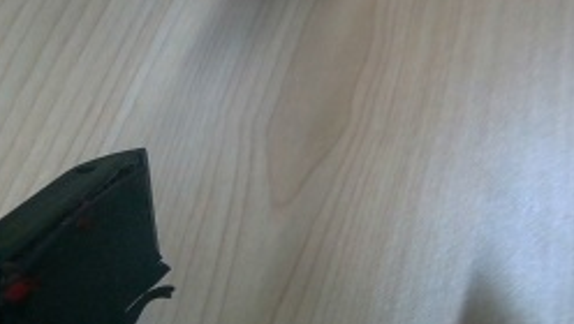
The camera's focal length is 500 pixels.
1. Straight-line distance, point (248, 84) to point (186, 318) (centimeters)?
7.0 cm
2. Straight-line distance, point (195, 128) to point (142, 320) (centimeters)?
5.5 cm
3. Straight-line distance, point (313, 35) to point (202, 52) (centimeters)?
3.6 cm
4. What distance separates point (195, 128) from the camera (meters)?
0.152 m
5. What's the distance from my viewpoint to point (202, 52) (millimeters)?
163 mm
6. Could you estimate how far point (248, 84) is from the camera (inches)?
6.2 in
